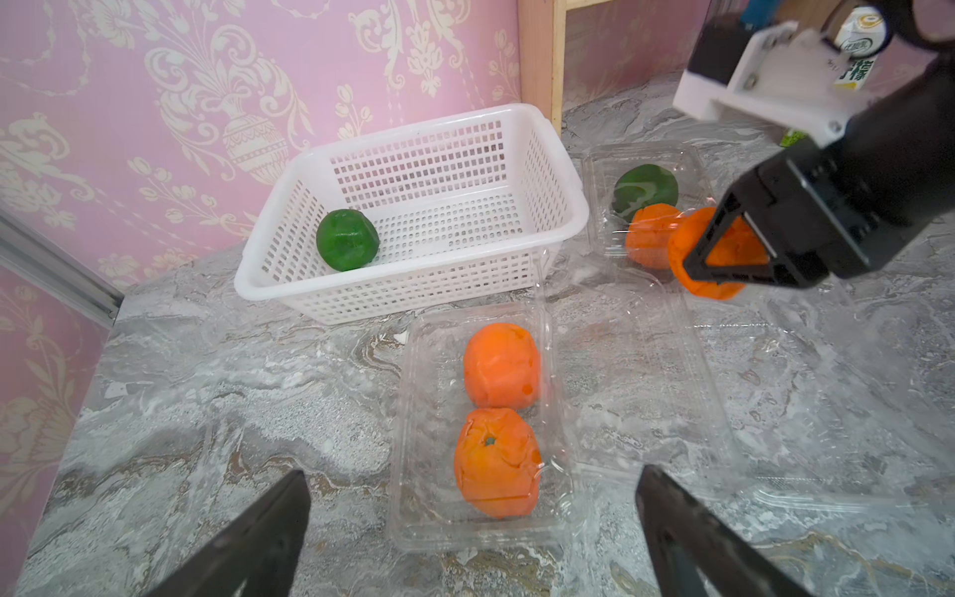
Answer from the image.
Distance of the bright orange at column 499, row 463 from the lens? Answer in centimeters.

It's roughly 23.0 centimeters from the lens.

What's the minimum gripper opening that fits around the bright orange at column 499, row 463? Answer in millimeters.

63 millimeters or so.

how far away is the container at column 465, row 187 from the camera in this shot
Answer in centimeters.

The depth is 51.6 centimeters.

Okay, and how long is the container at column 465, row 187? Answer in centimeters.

That's around 35.5 centimeters.

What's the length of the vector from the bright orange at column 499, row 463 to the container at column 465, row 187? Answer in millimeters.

Somewhere around 388 millimeters.

